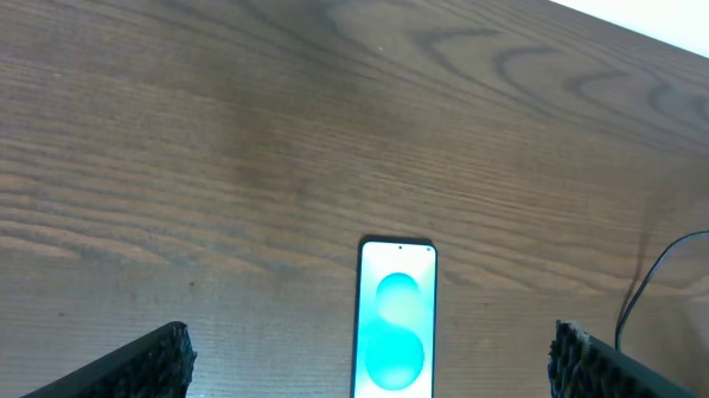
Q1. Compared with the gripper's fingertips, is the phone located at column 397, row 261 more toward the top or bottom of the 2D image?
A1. top

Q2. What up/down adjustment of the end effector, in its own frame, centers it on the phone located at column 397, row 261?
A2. 4.8 in down

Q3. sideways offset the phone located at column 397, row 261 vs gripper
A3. 0.7 in right

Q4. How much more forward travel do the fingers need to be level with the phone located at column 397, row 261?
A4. 8.9 in

